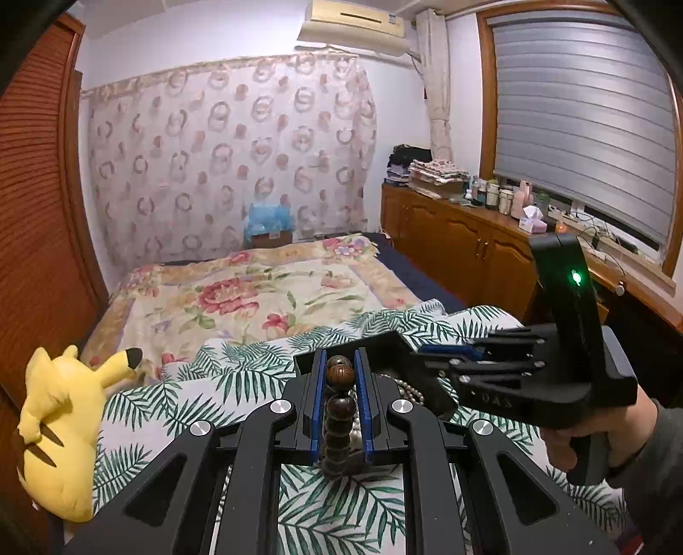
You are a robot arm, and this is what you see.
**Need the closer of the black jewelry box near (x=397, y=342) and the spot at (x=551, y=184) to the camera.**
black jewelry box near (x=397, y=342)

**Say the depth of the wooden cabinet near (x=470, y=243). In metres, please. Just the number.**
1.402

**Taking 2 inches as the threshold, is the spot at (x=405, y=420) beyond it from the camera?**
yep

